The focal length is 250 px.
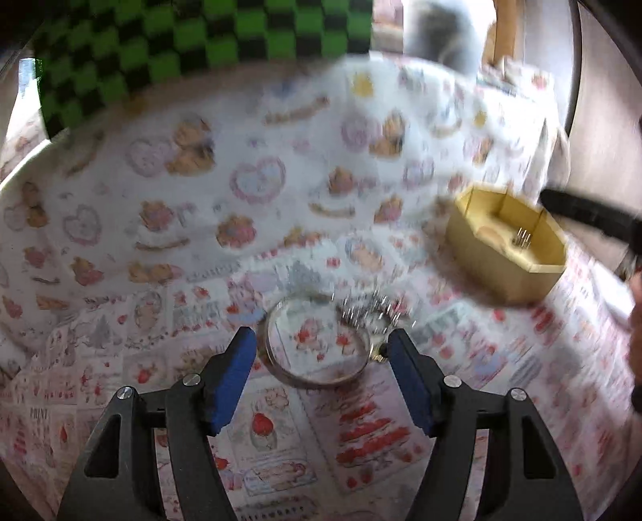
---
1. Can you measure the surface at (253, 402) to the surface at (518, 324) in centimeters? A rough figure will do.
Around 19 centimeters.
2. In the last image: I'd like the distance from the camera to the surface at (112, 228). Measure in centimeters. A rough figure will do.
Around 12 centimeters.
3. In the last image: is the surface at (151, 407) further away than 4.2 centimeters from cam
Yes.
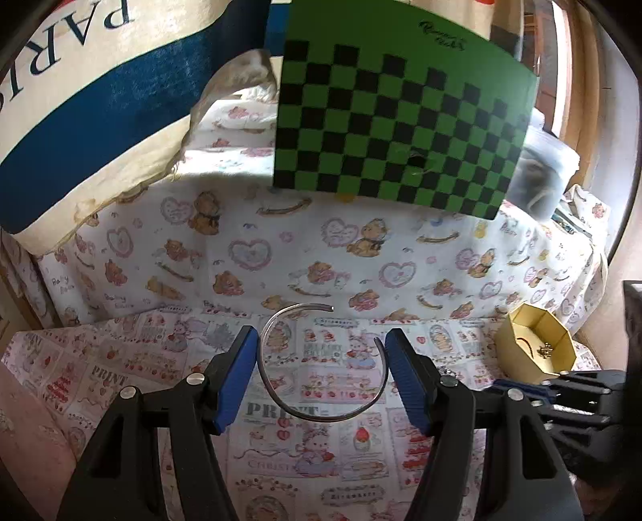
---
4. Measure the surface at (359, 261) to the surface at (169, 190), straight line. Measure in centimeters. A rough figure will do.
Around 17 centimeters.
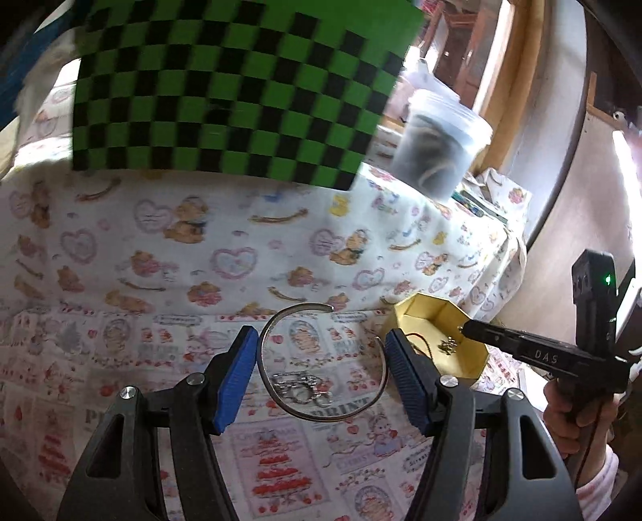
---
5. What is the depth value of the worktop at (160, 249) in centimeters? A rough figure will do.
Around 15 centimeters.
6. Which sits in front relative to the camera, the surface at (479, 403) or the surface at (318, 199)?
The surface at (479, 403).
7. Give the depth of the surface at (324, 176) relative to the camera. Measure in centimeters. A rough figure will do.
Around 14 centimeters.
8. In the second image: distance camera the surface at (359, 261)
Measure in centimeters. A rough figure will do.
Around 21 centimeters.
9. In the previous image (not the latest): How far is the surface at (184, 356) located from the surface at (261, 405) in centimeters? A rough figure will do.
Around 8 centimeters.
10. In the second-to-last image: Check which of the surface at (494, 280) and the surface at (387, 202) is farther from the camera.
The surface at (494, 280).
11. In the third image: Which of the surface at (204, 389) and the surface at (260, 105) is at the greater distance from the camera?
The surface at (260, 105).
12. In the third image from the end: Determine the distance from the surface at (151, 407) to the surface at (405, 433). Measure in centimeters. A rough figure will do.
Around 12 centimeters.
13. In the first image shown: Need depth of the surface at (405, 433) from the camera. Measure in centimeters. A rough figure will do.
Around 10 centimeters.
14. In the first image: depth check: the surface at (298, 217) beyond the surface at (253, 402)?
Yes.
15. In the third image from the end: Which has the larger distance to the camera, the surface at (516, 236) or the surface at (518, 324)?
The surface at (516, 236).
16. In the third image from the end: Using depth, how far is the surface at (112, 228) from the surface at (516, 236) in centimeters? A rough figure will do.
Around 35 centimeters.
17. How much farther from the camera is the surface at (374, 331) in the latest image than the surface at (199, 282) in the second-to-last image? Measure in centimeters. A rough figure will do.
5 centimeters.
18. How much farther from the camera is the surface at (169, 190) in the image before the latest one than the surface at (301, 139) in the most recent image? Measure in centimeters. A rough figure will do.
4 centimeters.
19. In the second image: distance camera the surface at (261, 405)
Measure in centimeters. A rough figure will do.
Around 16 centimeters.
